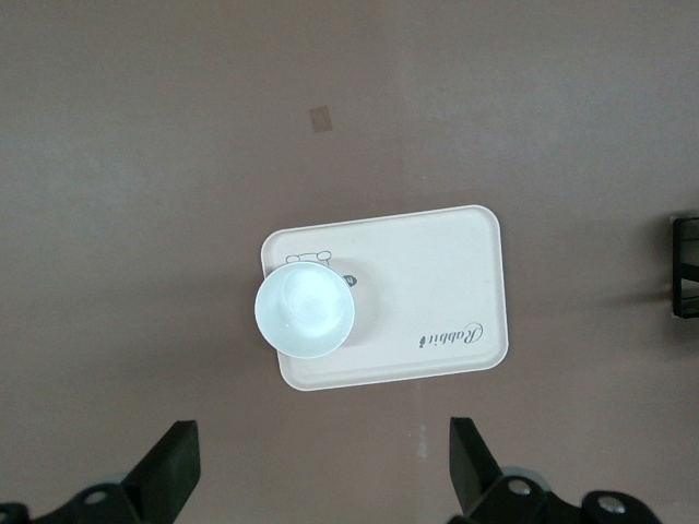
How far away from the fingertips is the white bowl at x=304, y=302? Give it in centimeters. -> 38.1 cm
